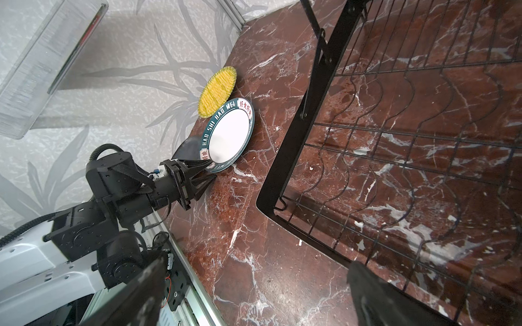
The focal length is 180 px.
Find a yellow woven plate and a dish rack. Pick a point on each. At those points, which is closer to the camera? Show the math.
Yellow woven plate: pixel (216, 93), depth ≈ 61.7 cm
Dish rack: pixel (392, 184), depth ≈ 23.8 cm
Depths: 23.8 < 61.7
Answer: dish rack
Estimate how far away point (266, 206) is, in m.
0.286
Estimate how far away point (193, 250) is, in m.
0.433
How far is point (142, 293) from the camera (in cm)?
7.7
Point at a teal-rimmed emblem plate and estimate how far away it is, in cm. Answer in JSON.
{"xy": [240, 103], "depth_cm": 49.3}
